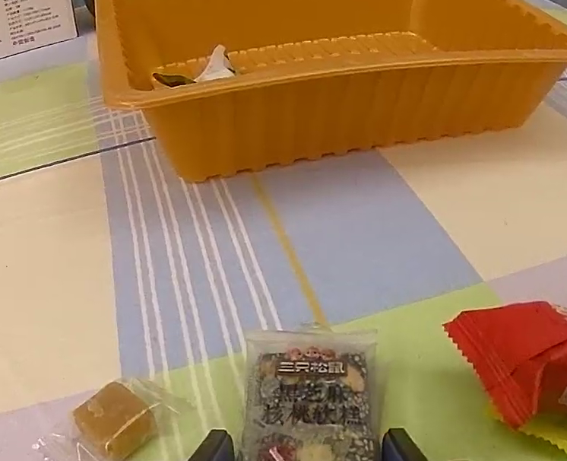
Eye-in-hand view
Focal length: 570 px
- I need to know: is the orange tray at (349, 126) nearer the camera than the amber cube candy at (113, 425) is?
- no
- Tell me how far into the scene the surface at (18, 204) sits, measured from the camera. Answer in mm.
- 289 millimeters
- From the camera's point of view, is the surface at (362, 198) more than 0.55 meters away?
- no
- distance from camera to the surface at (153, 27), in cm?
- 39.5 centimeters
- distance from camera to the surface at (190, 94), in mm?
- 232 millimeters
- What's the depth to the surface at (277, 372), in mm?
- 160 millimeters
